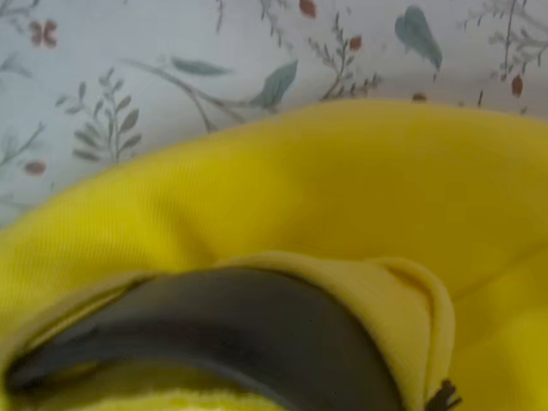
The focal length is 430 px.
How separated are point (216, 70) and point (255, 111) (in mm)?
25

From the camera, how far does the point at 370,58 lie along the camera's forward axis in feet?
0.699

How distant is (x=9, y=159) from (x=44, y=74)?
38mm

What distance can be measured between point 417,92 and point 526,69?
62 millimetres

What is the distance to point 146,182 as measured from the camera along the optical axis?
19.0 centimetres

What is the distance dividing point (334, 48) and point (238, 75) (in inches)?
1.88

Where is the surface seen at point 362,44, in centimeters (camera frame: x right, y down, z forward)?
(4.5, -7.6, 21.3)

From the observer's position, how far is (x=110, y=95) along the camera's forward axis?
22.6 centimetres

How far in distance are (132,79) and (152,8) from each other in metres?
0.032

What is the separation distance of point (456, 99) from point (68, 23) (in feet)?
0.604

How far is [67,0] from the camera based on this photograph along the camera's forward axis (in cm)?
22.6

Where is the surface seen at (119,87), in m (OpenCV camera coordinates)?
(-0.066, -0.051, 0.225)

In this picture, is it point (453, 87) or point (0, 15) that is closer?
point (453, 87)

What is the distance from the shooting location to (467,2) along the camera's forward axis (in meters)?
0.206

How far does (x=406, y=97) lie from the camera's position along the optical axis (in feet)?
0.695

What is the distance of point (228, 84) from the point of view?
0.723ft

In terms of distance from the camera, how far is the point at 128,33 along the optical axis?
0.224 metres

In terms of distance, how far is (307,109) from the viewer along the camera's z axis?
0.647 ft

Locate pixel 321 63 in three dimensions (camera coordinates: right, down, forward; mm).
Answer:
(25, -66, 216)
